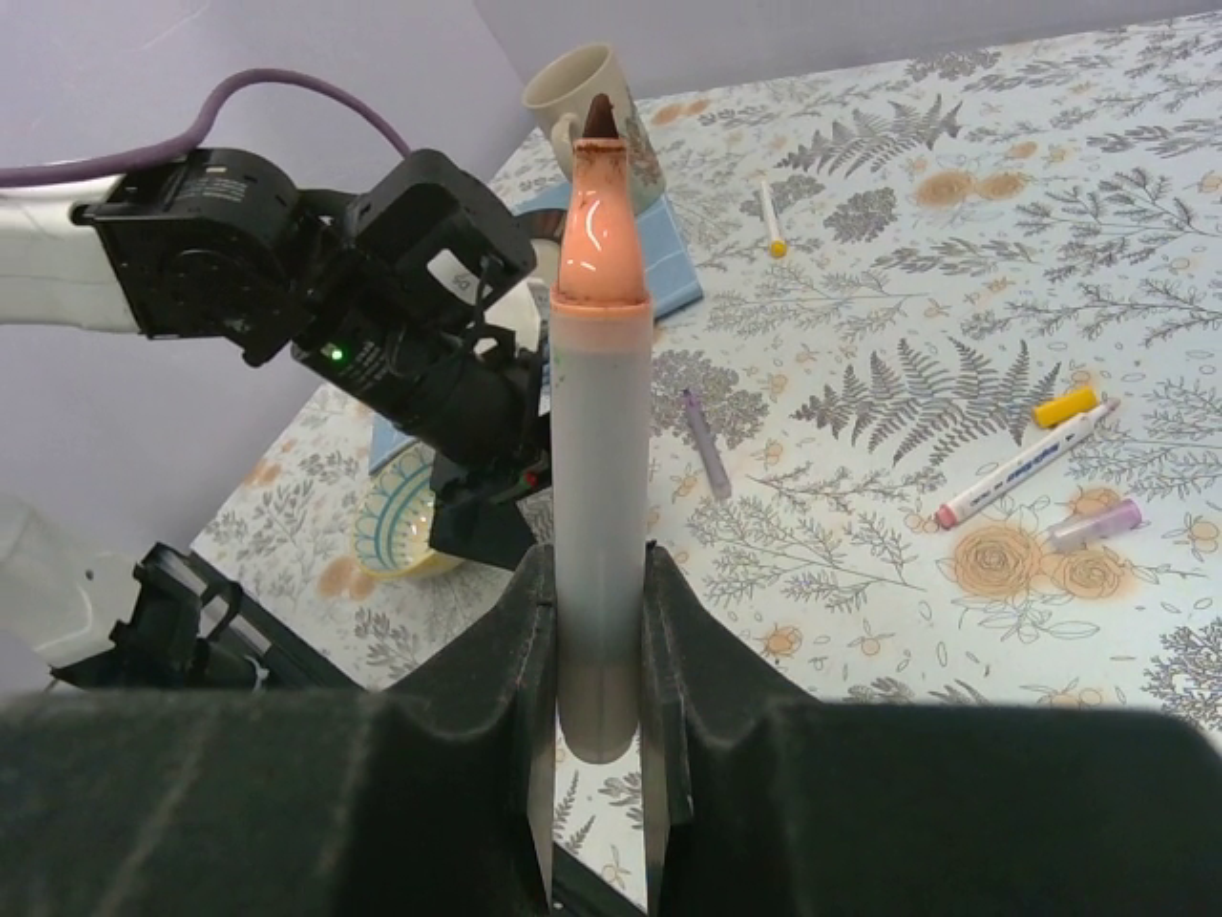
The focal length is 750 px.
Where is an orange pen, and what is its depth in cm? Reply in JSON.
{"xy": [598, 383], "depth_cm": 9.8}
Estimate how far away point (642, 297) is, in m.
0.10
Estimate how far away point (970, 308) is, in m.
0.48
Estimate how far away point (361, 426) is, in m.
0.76
